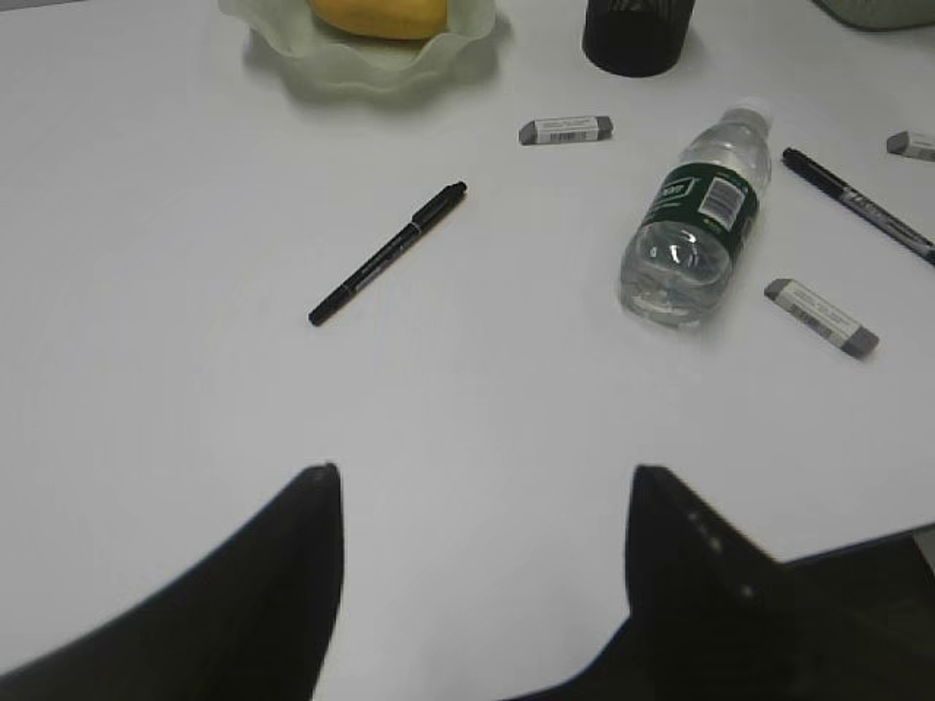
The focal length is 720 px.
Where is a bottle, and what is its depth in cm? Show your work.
Pixel: (680, 259)
Opposite edges: (660, 189), (749, 230)
Span in the image = √((749 - 660)² + (230 - 189)²) = 98 px
True span ≈ 5.5 cm
Depth = focal length · true span / span in the image = 720 · 5.5 / 98 = 40.4 cm
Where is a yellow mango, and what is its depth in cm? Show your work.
Pixel: (427, 21)
Opposite edges: (322, 19), (446, 19)
Span in the image = 446 - 322 = 124 px
True span ≈ 9.7 cm
Depth = focal length · true span / span in the image = 720 · 9.7 / 124 = 56.3 cm
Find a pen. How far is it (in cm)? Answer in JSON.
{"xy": [443, 203], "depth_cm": 46.7}
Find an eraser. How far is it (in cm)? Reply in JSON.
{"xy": [815, 313], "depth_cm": 41.8}
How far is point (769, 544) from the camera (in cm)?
35.1
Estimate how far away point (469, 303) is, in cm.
43.1
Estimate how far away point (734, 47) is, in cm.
58.2
